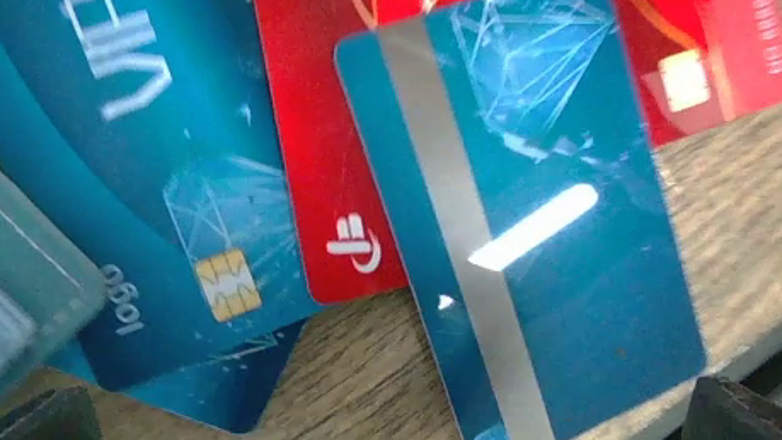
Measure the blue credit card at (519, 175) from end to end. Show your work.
Real size ≈ 8.6 cm
Edges: (464, 1), (598, 422)
Size in pixels = √((598 - 464)² + (422 - 1)²) = 442 px
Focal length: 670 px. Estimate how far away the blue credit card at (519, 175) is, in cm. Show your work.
Depth = focal length · real size / size in pixels = 670 · 8.6 / 442 = 13.0 cm
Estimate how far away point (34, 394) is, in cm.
11.2
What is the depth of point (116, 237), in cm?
11.2
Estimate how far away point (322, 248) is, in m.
0.117
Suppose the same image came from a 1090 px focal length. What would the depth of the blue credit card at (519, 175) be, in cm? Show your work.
Depth = focal length · real size / size in pixels = 1090 · 8.6 / 442 = 21.2 cm
